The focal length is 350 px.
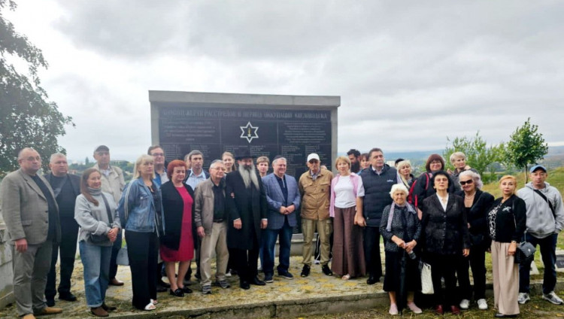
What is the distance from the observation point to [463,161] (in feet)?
19.4

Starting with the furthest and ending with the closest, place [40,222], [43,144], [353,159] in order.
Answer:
[43,144] > [353,159] > [40,222]

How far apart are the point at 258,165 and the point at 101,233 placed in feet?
8.81

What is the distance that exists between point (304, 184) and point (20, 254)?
4.13 meters

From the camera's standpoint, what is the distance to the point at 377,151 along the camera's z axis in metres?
5.82

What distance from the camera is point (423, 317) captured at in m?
4.71

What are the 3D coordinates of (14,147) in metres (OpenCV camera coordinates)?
(-14.19, -0.66, 18.67)

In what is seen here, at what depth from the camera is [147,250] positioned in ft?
15.2

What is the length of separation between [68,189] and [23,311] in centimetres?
162

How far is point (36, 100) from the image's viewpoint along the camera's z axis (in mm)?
18984

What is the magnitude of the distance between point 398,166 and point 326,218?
1.51 meters

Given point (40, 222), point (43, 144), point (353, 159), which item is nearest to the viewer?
point (40, 222)

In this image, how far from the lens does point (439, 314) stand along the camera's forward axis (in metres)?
4.81

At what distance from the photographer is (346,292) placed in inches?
205

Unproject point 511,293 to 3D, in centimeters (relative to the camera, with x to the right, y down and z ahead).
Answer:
(306, 179, 468)

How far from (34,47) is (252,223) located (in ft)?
66.3

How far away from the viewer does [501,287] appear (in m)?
4.71

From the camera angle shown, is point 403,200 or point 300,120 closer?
point 403,200

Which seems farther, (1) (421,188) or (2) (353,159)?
(2) (353,159)

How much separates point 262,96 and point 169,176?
3.23 metres

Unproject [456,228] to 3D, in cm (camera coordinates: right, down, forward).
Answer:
(231, 91, 467)

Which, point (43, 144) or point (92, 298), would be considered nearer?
point (92, 298)

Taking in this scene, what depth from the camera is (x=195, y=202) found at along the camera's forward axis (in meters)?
5.20
